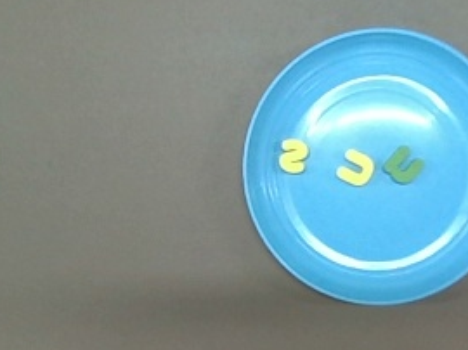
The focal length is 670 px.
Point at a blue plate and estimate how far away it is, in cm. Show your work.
Pixel: (380, 146)
Edge pixels: (380, 30), (380, 304)
Apparent size = 304 − 30 = 274 px
True size ≈ 19.7 cm
Distance = focal length × true size / apparent size = 670 × 19.7 / 274 = 48.2 cm
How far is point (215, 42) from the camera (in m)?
0.490
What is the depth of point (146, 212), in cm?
51.0
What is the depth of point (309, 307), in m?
0.521
